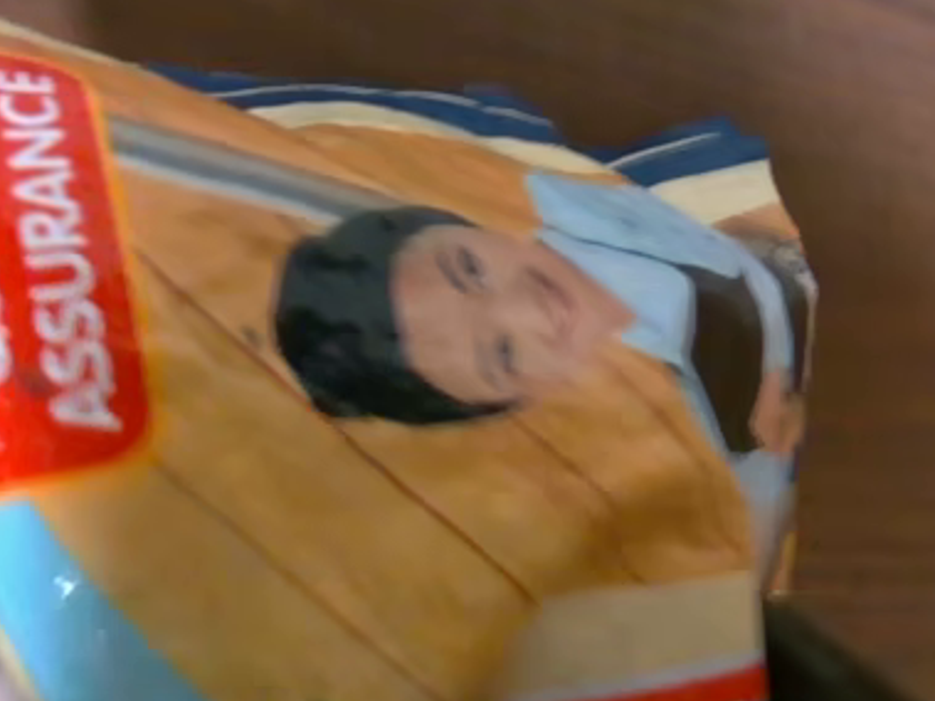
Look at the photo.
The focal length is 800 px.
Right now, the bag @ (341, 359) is 0.049 meters from the gripper tips.
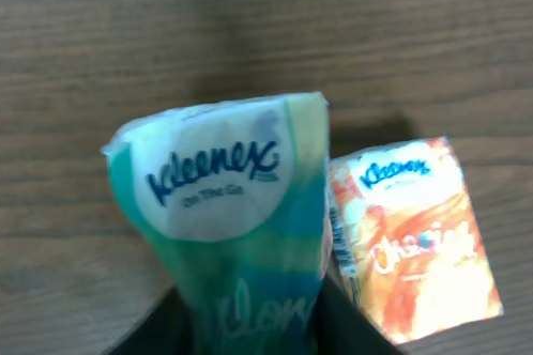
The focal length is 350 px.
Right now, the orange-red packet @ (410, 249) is 0.071 meters from the gripper tips.
